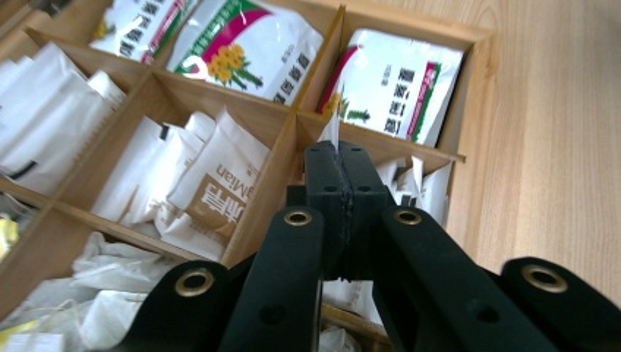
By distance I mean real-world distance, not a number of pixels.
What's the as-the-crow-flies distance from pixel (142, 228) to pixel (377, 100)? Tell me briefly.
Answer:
approx 12.3 centimetres
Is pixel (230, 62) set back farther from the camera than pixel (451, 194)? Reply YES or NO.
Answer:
YES
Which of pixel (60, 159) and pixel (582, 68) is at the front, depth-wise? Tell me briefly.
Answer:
Pixel (60, 159) sits closer.
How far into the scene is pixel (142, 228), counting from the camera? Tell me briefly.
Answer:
About 13.7 centimetres from the camera.
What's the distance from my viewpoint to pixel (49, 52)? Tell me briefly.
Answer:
I'd estimate 15.1 centimetres.
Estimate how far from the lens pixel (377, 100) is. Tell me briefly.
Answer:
Close to 15.7 centimetres.
